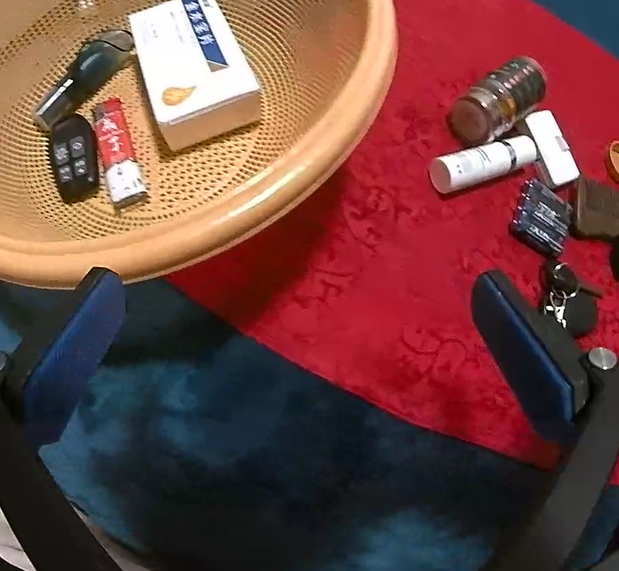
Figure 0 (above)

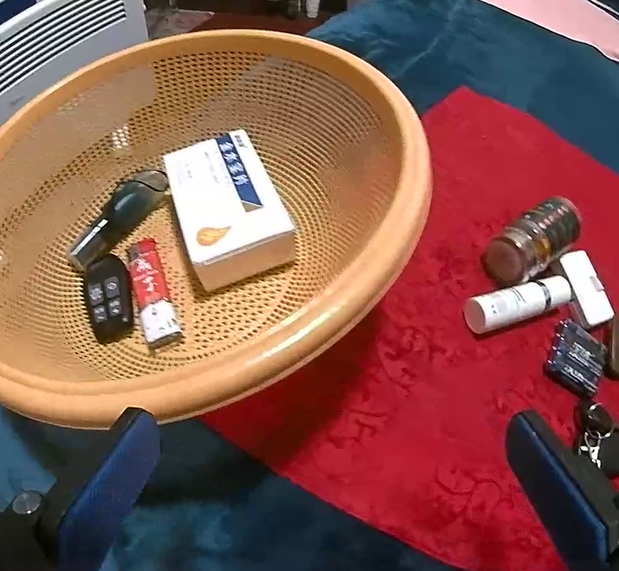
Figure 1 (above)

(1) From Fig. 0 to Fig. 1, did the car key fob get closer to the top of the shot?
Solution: no
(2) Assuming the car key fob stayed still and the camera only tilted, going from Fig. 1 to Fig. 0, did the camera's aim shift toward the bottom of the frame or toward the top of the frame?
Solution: toward the bottom of the frame
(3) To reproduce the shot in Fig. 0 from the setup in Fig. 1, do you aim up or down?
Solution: down
